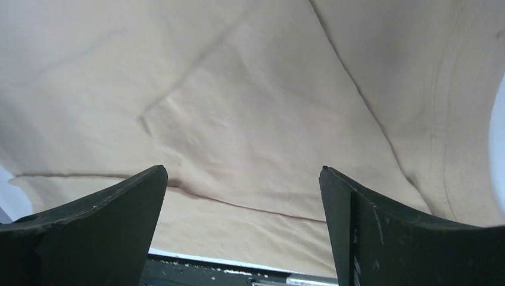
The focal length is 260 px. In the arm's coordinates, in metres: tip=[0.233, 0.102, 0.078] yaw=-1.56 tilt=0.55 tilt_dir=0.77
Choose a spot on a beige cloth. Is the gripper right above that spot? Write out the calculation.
Beige cloth: at (205, 89)
Where the gripper would land: (274, 130)
Gap right in the image ≈ -0.058 m
Gap up in the image ≈ 0.028 m
Image right, in the arm's axes = (cos(yaw), sin(yaw)) = (cos(-1.56), sin(-1.56)) = (0.011, -1.000)
Image up, in the arm's axes = (-sin(yaw), cos(yaw)) = (1.000, 0.011)
Move = gap right * image right + gap up * image up = -0.058 * (0.011, -1.000) + 0.028 * (1.000, 0.011) = (0.027, 0.058) m
Goal = tip + move = (0.233, 0.102) + (0.027, 0.058) = (0.260, 0.160) m
Length of the move = sqrt(0.027^2 + 0.058^2) = 0.064 m
Lined up (within 0.02 m)? 0.064 >= 0.02, so no
